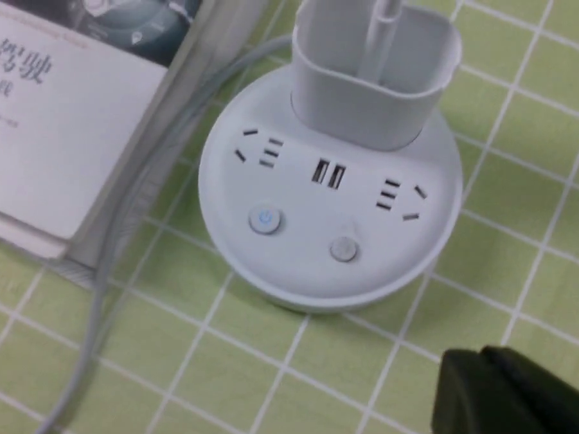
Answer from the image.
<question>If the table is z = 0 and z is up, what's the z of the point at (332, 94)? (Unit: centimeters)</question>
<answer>Approx. 7.2 centimeters</answer>
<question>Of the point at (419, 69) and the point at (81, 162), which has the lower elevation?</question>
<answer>The point at (81, 162)</answer>
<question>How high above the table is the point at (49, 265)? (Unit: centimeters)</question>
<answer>Approx. 0.0 centimeters</answer>
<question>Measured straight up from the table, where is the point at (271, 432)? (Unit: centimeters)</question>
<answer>Approx. 0.0 centimeters</answer>
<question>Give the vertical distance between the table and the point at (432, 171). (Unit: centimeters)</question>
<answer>Approx. 3.1 centimeters</answer>
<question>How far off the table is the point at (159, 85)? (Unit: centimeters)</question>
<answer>Approx. 3.8 centimeters</answer>
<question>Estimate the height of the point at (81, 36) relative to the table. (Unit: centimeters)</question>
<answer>Approx. 3.8 centimeters</answer>
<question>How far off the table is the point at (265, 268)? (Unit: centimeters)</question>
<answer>Approx. 2.9 centimeters</answer>
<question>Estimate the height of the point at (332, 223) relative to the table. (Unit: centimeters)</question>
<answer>Approx. 3.1 centimeters</answer>
